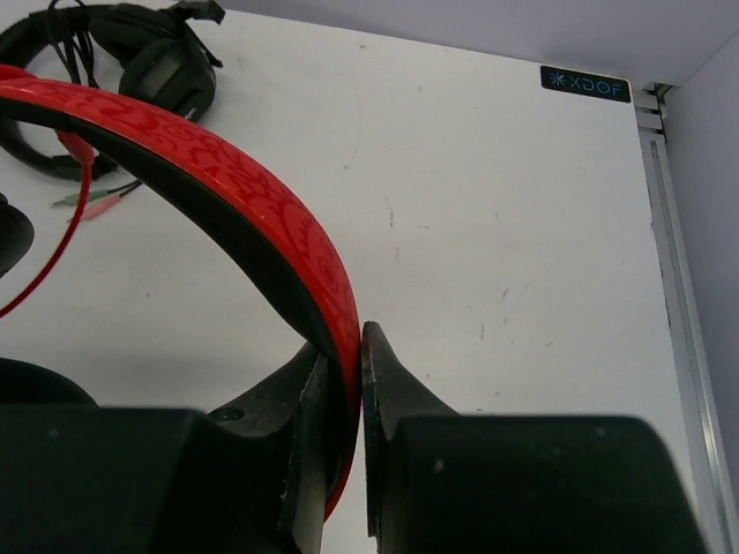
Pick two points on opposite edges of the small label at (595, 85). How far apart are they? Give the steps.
Real size: about 11.0 cm
Edges: (541, 76), (630, 92)
Apparent size = sqrt((630 - 541)^2 + (92 - 76)^2) = 90 px
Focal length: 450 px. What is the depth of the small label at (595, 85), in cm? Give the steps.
Depth = focal length * real size / apparent size = 450 * 11.0 / 90 = 55.0 cm
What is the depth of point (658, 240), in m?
0.478
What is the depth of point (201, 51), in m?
0.397
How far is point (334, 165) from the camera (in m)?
0.444
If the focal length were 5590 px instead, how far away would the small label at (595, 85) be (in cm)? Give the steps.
Depth = focal length * real size / apparent size = 5590 * 11.0 / 90 = 683.2 cm
